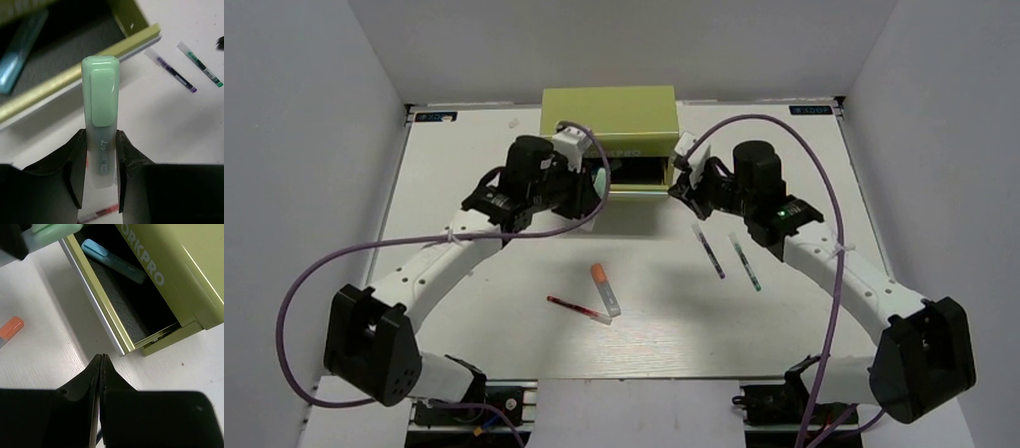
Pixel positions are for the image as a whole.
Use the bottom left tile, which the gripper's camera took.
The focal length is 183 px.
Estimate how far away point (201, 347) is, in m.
0.404
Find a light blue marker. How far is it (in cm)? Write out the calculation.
Position in the image: (112, 261)
Edge pixels: (82, 243), (144, 280)
Size in pixels = √((144 - 82)² + (280 - 243)²) = 72 px
Actual size ≈ 11.7 cm
Depth = focal length × actual size / size in pixels = 183 × 11.7 / 72 = 29.7 cm
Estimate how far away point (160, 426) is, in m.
0.030
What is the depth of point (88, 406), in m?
0.054
